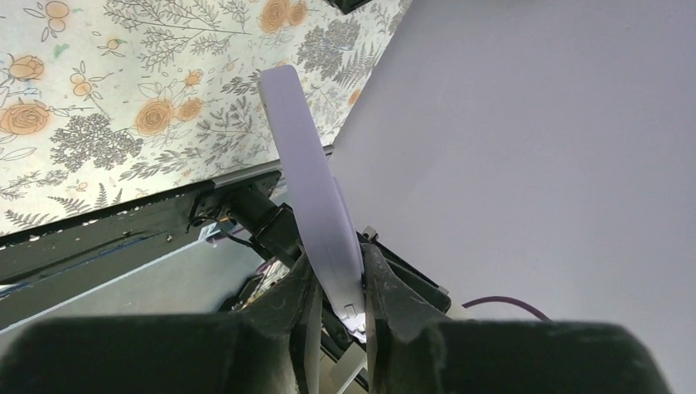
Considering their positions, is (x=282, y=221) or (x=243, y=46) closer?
(x=243, y=46)

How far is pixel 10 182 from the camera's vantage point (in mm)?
275

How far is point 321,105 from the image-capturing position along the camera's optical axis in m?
0.64

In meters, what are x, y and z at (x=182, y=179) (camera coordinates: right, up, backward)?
(-0.209, 0.022, -0.449)

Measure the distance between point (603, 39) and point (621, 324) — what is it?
52.5cm

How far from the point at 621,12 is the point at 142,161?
2.400ft

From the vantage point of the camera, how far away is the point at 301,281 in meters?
0.09

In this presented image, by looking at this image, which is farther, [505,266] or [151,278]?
[505,266]

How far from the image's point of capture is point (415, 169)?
2.557 feet

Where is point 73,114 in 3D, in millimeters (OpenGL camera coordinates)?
(-217, 65, -280)

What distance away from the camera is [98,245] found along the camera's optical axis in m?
0.40

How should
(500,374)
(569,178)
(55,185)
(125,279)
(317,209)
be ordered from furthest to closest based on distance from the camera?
(569,178)
(125,279)
(55,185)
(317,209)
(500,374)

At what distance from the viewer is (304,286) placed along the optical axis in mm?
91

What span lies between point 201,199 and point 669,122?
74.5 centimetres

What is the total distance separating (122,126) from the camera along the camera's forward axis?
12.76 inches

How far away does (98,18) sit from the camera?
25.1 cm

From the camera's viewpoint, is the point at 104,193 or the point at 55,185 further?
the point at 104,193

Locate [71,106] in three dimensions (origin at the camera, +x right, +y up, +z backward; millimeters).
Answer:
(-214, 70, -275)

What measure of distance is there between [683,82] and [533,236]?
13.35 inches

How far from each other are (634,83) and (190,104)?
678 mm

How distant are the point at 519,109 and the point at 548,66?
0.280ft

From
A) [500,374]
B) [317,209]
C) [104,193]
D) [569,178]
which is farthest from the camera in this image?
[569,178]

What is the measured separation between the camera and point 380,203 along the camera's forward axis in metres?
0.84
